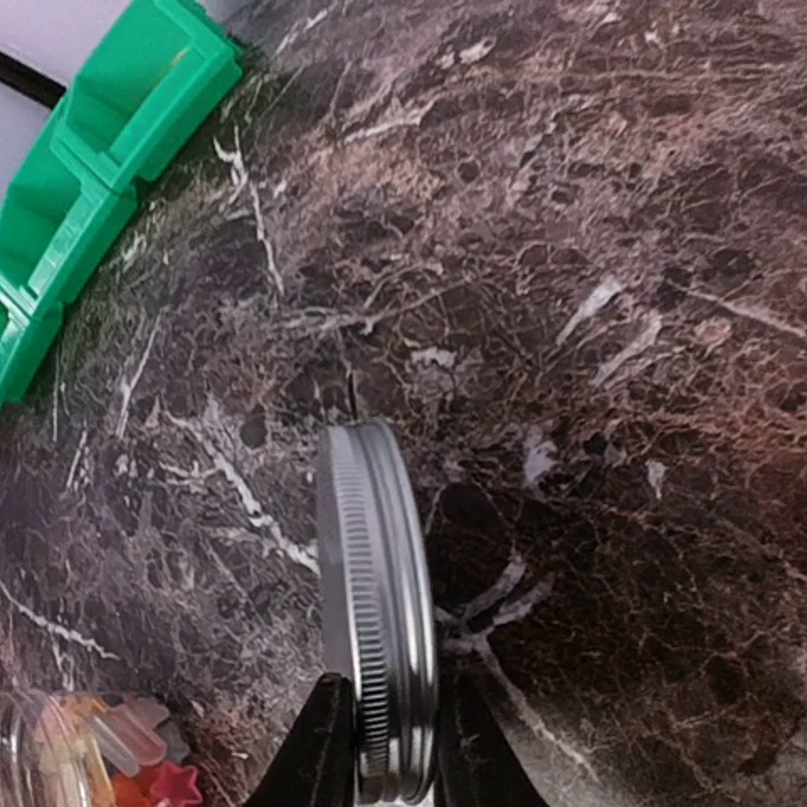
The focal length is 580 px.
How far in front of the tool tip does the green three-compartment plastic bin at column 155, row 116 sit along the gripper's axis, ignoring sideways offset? ~29.9 cm
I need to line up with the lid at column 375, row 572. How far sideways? 0.3 cm to the left
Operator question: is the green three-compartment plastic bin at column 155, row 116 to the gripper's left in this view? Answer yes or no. yes
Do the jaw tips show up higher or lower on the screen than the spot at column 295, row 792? higher
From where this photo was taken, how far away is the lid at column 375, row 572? ~8.4 cm
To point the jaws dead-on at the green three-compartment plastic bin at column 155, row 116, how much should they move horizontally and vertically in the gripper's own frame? 15.1 cm to the left; 11.7 cm up
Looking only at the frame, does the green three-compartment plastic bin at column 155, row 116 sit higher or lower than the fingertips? higher
